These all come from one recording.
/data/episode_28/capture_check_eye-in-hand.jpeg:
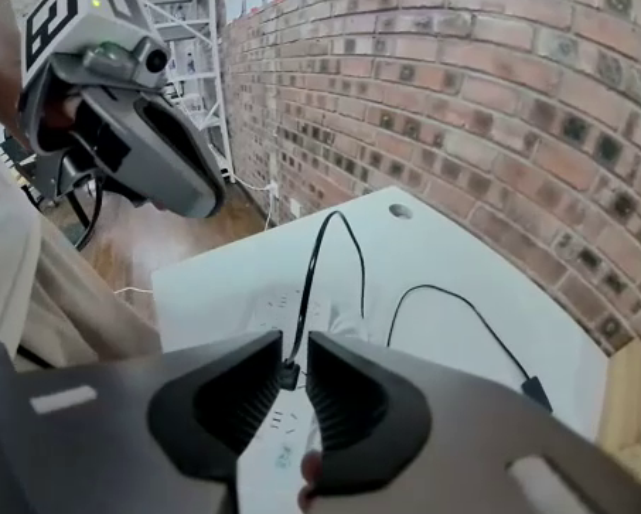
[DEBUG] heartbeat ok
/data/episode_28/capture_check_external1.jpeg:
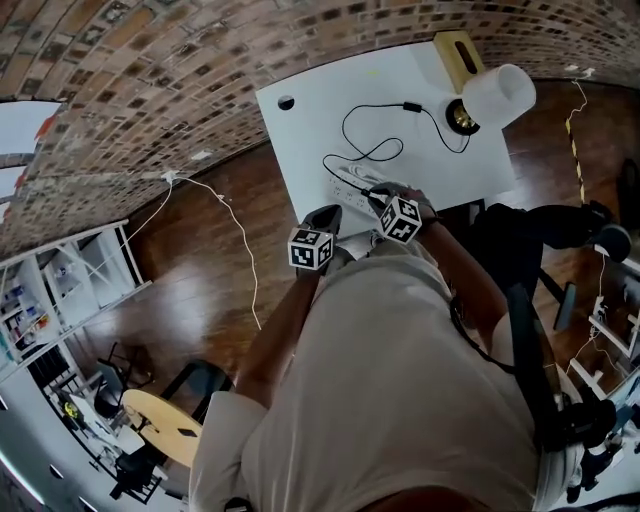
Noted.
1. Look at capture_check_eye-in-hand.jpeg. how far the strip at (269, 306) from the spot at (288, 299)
Straight line: 24 millimeters.
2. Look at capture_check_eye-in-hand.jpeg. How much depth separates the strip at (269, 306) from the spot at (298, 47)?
304 millimeters, approximately.
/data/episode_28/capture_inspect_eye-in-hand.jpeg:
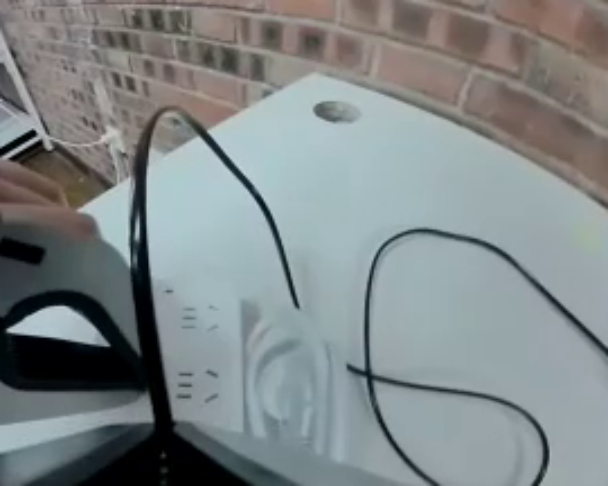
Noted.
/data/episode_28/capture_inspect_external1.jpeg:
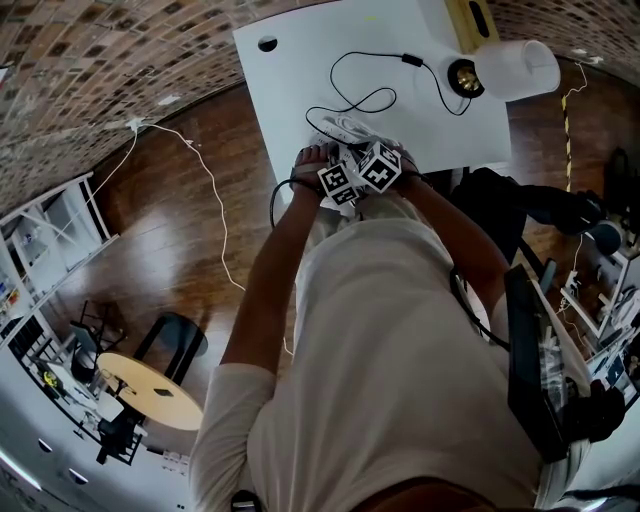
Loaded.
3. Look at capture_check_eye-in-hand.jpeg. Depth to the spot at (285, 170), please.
It's roughly 1020 millimeters from the lens.
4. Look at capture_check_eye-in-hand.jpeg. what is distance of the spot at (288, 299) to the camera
The depth is 263 millimeters.
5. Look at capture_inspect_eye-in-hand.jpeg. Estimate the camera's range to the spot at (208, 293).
I'd estimate 202 millimeters.
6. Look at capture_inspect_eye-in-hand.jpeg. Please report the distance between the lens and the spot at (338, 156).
The camera is 366 millimeters from the spot at (338, 156).
